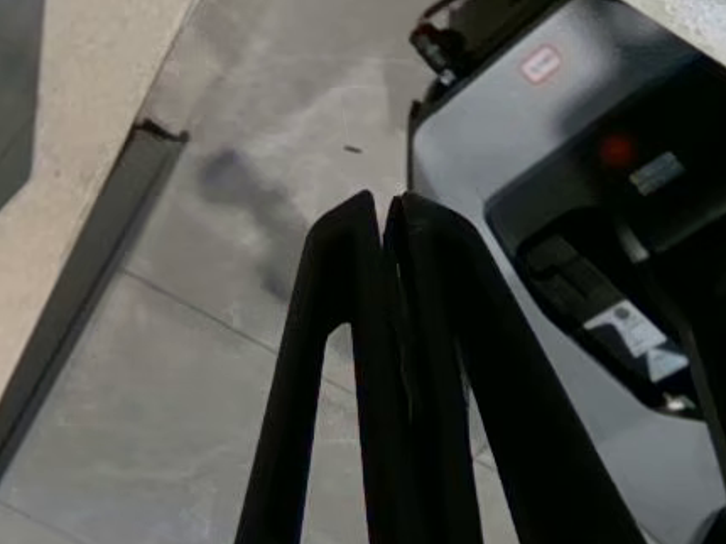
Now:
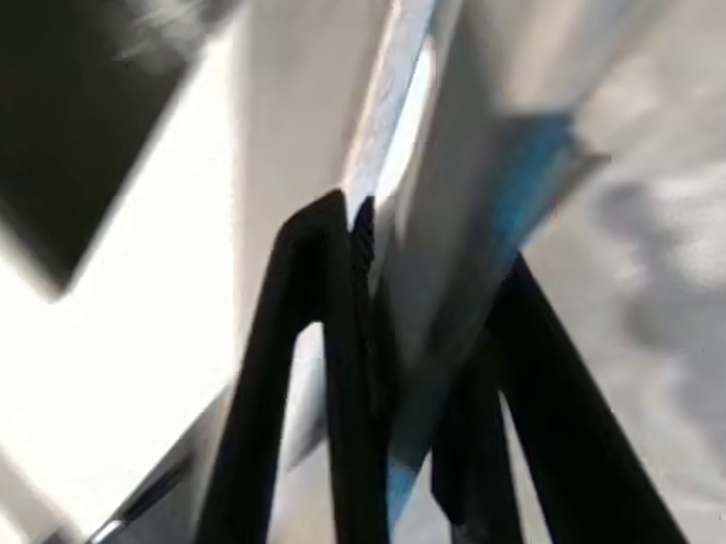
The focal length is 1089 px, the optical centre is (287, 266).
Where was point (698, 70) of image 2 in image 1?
[248, 24]
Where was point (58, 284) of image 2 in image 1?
out of view
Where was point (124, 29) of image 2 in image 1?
out of view
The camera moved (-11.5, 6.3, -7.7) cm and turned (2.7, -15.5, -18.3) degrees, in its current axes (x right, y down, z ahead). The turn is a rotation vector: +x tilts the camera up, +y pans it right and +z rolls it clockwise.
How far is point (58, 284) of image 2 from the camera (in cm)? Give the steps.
Same point in image 1: out of view, so can't triangulate
Depth by eye ≈ 63.9 cm
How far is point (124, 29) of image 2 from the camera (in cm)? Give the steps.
Same point in image 1: out of view, so can't triangulate
Depth by eye ≈ 76.1 cm
